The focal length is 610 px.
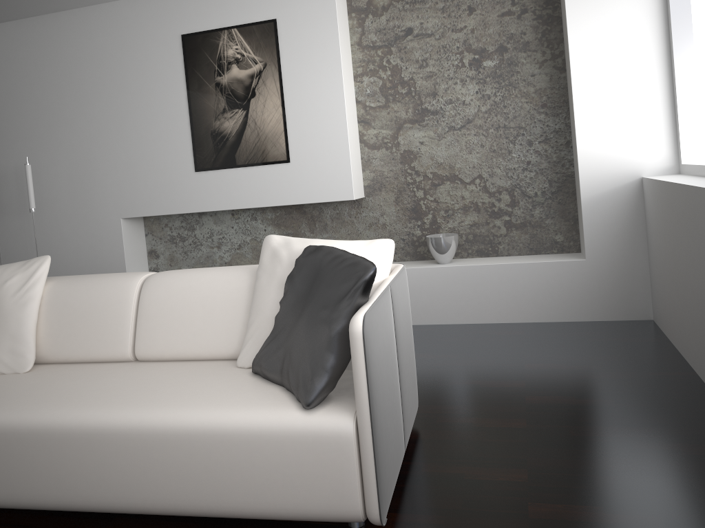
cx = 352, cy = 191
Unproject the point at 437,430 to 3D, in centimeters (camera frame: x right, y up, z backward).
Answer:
(34, -96, -243)

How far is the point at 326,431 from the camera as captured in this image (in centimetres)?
172

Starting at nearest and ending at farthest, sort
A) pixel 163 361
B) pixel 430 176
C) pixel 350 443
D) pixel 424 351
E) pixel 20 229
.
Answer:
1. pixel 350 443
2. pixel 163 361
3. pixel 424 351
4. pixel 430 176
5. pixel 20 229

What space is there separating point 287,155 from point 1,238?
2.59 meters

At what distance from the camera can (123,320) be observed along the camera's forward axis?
2.52 metres

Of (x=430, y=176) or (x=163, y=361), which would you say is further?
(x=430, y=176)

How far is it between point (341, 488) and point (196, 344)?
945 millimetres

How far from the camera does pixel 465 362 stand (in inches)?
126

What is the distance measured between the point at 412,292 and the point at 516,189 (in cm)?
100

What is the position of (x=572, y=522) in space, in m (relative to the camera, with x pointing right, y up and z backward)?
(0.63, -0.95, -1.74)

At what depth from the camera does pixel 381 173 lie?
436 centimetres

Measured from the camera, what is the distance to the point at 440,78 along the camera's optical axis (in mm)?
4207

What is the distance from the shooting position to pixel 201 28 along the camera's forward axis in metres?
4.36

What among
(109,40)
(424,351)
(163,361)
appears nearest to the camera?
(163,361)

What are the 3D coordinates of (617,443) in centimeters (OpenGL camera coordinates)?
(95, -91, -218)

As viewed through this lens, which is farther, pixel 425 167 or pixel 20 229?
pixel 20 229

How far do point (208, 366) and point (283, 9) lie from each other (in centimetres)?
269

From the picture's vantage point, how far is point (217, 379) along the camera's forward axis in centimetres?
213

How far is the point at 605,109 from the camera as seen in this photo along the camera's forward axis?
12.1 ft

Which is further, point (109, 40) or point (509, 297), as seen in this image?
point (109, 40)

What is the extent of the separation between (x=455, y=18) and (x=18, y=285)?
10.1 ft

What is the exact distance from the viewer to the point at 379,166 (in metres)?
4.36

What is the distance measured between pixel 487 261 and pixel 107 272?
2.87 meters
